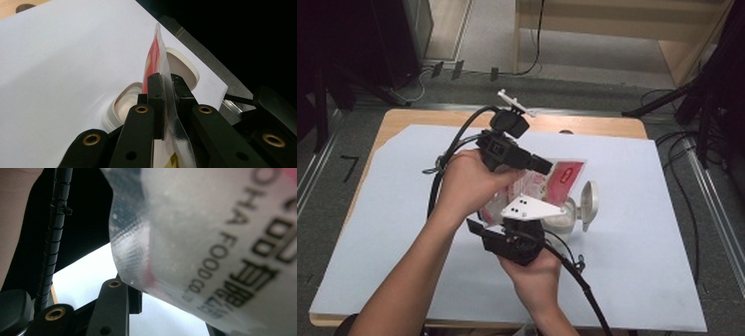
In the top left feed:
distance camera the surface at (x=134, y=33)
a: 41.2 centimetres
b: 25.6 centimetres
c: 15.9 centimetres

a: 41.2 centimetres

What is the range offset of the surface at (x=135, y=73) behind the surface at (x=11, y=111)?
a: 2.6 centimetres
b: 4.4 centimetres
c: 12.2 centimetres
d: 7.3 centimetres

c: 12.2 centimetres

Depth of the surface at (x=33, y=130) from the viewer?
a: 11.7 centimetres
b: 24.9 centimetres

b: 24.9 centimetres

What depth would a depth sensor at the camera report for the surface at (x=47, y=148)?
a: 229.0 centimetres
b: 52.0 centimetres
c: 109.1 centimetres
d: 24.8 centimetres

d: 24.8 centimetres

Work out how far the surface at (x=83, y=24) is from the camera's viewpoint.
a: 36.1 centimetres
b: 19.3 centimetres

a: 36.1 centimetres

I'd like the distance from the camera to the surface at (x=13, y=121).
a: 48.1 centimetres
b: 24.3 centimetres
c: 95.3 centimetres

b: 24.3 centimetres

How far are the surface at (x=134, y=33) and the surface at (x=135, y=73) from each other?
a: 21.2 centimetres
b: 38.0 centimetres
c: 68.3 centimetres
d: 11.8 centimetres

d: 11.8 centimetres

